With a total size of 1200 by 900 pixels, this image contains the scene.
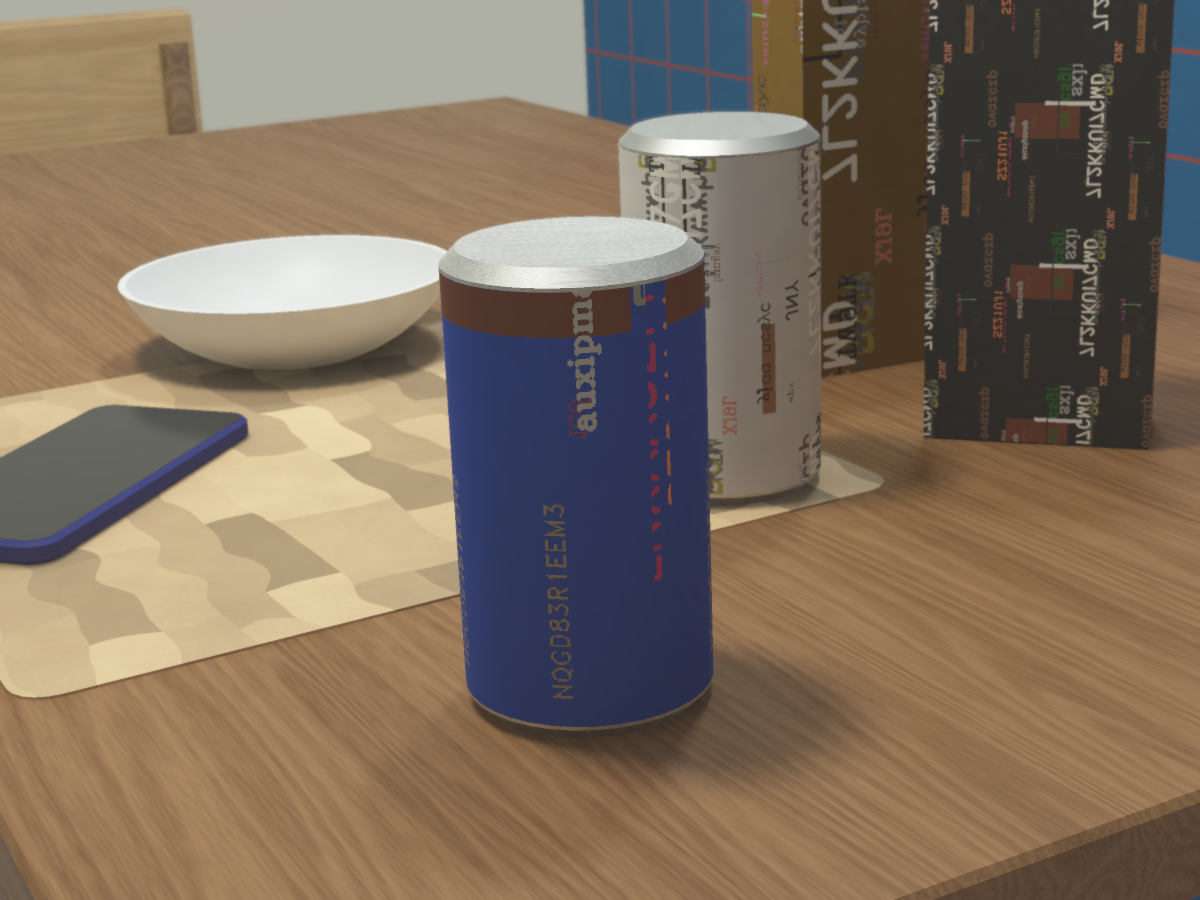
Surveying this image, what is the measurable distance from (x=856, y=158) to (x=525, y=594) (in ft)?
1.13

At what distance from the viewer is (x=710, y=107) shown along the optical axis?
1465 millimetres

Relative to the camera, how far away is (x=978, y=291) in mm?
684

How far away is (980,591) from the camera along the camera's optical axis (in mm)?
570

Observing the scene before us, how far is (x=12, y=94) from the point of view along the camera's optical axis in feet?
5.96

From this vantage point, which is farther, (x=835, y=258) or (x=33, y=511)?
(x=835, y=258)

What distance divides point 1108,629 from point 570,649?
0.16 metres

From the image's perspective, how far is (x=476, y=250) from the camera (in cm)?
47.3

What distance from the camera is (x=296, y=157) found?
1.34 metres

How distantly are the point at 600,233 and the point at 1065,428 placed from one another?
26.7cm

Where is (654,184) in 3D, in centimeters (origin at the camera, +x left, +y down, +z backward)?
(-1.7, -8.5, -61.6)

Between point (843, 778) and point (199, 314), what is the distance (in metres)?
0.41

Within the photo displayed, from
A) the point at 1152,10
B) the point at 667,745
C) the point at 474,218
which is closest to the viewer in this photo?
the point at 667,745

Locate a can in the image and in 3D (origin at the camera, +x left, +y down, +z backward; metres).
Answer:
(580, 471), at (0.005, 0.005, -0.464)

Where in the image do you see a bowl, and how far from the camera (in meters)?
(287, 287), 0.903 meters

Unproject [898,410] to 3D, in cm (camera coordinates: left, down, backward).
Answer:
(-11.4, -1.5, -74.0)

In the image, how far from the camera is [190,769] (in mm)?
483

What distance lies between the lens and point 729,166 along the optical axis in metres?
0.61
